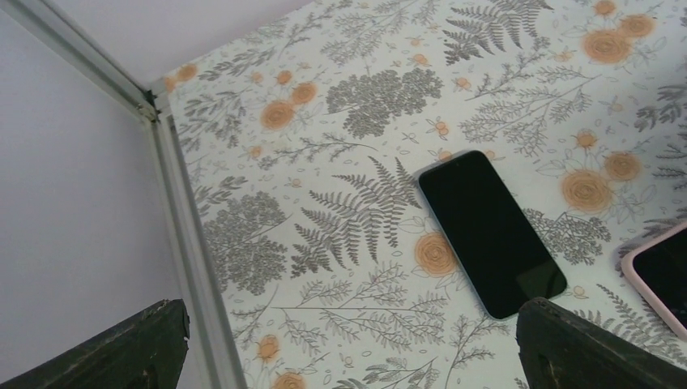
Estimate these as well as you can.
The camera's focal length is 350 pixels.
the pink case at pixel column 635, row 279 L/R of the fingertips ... right
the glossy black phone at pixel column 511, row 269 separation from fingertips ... 24.5 centimeters
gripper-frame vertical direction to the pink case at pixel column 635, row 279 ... down
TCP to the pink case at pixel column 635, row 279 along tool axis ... 15.3 centimeters
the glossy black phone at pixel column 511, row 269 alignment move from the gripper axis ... 13.7 centimeters right / 11.1 centimeters down
